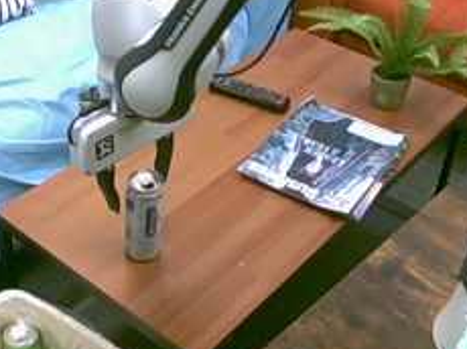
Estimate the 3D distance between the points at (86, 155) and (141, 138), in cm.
9.5
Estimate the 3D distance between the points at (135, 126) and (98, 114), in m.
0.06
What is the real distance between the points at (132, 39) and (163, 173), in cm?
27.1
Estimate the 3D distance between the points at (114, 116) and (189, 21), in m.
0.25
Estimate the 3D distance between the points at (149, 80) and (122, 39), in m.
0.11
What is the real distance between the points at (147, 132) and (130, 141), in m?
0.03
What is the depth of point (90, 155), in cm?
106.9
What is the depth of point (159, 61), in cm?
90.0
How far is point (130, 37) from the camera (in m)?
1.00
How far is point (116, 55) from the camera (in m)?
1.02
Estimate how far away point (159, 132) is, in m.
1.15
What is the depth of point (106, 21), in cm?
99.6
